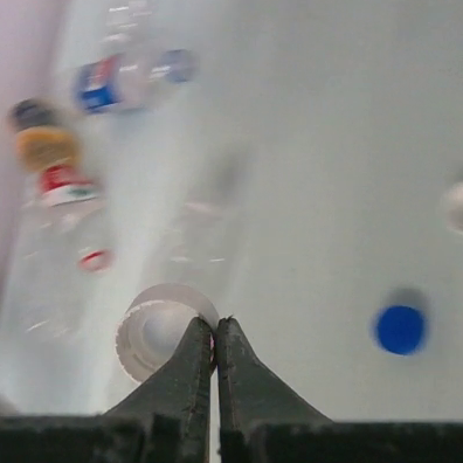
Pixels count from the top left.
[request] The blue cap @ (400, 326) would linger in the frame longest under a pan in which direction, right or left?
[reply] right
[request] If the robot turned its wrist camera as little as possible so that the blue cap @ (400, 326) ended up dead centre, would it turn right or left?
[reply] right
